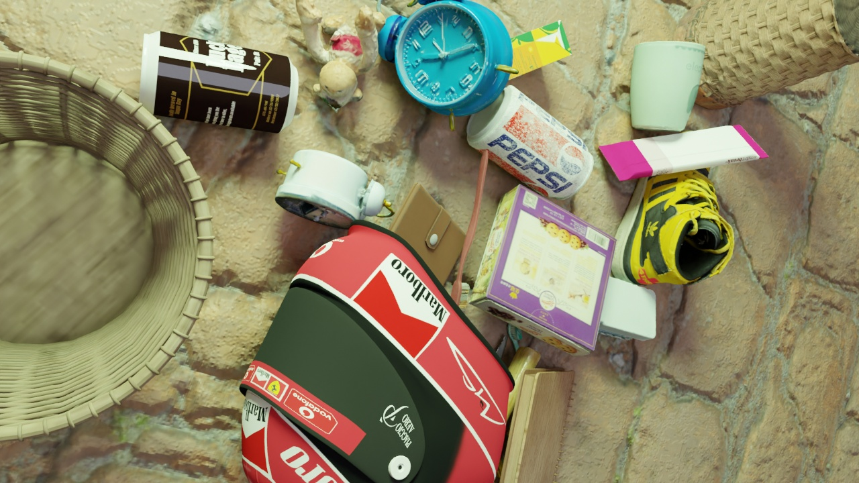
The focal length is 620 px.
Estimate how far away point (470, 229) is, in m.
0.672
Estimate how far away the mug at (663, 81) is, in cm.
79.4
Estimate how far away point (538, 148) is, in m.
0.657
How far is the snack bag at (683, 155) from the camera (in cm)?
77.8
